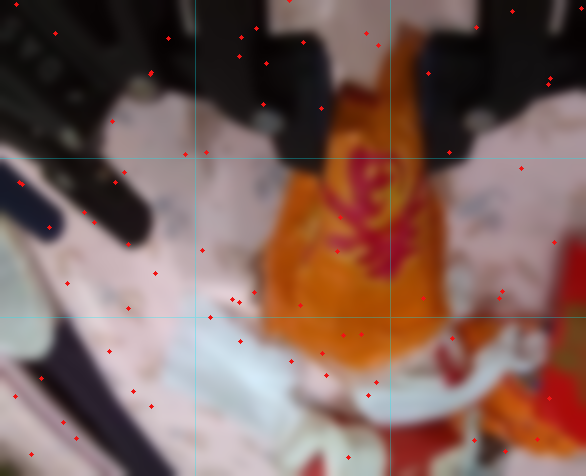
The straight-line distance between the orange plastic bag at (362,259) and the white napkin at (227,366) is 0.190 m.
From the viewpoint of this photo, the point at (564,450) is 0.176 m away.
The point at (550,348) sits 0.154 m from the camera.
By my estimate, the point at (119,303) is 0.280 m from the camera.
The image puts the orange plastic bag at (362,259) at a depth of 0.094 m.
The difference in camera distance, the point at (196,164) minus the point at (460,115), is 0.129 m.
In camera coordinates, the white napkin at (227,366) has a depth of 0.258 m.
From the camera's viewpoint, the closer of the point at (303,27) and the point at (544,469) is the point at (303,27).
